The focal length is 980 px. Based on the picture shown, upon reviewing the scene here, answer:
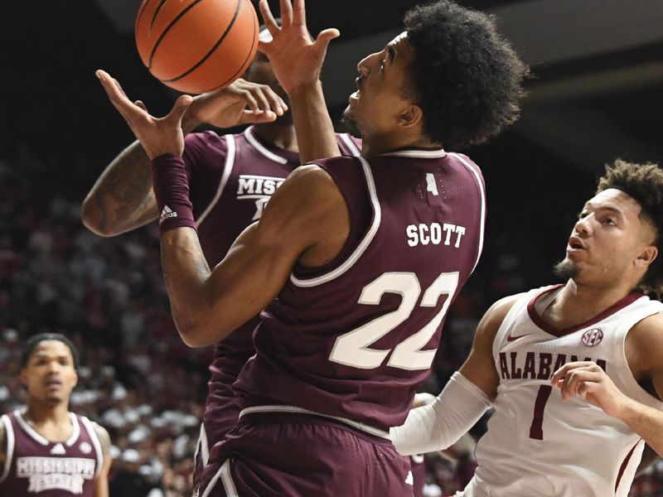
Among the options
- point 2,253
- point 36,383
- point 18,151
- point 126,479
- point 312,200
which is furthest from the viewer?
point 18,151

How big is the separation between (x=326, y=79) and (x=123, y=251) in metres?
4.82

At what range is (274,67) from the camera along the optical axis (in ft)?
8.78

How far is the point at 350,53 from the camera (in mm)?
9555

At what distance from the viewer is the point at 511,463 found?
299cm

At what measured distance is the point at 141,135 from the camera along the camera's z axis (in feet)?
8.32

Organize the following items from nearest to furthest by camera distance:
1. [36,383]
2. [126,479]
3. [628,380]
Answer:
[628,380]
[36,383]
[126,479]

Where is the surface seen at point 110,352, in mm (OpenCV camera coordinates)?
(-2619, 1233, 11617)

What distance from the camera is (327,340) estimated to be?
235cm

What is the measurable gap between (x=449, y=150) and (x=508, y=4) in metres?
6.20

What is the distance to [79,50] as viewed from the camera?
12.7 meters

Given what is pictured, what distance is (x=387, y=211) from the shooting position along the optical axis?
2334 mm

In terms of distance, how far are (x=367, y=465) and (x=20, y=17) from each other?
450 inches

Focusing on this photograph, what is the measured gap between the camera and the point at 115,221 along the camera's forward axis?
326cm

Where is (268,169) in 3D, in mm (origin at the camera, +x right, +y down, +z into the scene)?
(-209, -261, 3236)

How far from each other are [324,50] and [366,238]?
1.96 ft

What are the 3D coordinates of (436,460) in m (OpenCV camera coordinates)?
(1.08, 2.19, 10.12)

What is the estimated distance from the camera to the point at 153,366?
465 inches

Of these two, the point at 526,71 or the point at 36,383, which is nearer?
the point at 526,71

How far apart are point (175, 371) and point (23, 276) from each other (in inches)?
84.7

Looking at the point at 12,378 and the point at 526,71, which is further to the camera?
the point at 12,378

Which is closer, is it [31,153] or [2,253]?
[2,253]

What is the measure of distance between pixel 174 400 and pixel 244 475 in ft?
30.3
